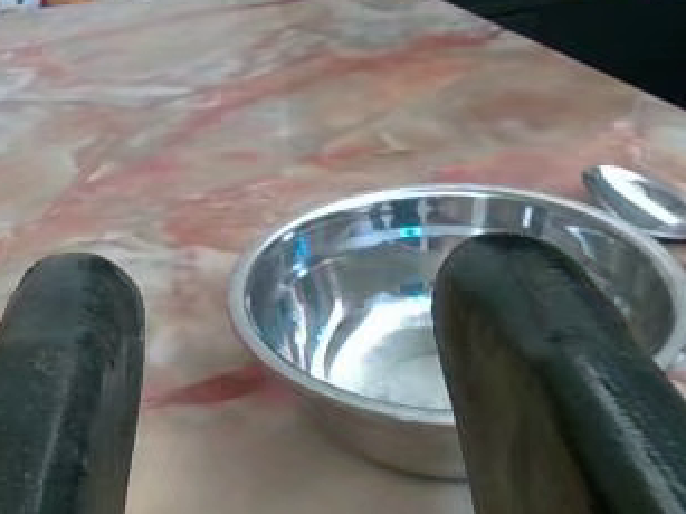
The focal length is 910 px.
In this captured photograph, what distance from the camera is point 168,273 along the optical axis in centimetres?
42.0

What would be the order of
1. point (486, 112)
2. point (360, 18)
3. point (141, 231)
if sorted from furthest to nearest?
1. point (360, 18)
2. point (486, 112)
3. point (141, 231)

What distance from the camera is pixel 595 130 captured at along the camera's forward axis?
0.553m

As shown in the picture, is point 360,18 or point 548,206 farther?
point 360,18

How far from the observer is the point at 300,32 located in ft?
2.584

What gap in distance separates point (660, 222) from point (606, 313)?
352mm

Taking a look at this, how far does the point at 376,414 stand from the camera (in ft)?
0.845

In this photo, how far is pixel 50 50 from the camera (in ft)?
2.597

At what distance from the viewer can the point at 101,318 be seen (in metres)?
0.087

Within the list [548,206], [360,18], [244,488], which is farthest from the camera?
[360,18]

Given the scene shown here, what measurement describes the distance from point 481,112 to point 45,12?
54.8 centimetres

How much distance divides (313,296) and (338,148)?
0.222 meters

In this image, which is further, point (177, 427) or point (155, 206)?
point (155, 206)

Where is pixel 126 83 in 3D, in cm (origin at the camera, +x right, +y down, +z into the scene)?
(-16.9, -13.5, 69.0)

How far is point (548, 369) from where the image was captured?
0.079 metres

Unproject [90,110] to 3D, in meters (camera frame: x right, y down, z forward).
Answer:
(-0.184, -0.106, 0.641)

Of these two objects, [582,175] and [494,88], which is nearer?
[582,175]

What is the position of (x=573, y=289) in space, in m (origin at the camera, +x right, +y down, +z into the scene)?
(0.022, 0.003, 0.093)

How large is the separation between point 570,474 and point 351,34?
2.391ft

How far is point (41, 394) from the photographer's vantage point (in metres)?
0.069

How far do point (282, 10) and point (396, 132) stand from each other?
0.350 meters

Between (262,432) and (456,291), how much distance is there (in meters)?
0.224

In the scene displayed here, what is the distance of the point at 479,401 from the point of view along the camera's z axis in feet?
0.314
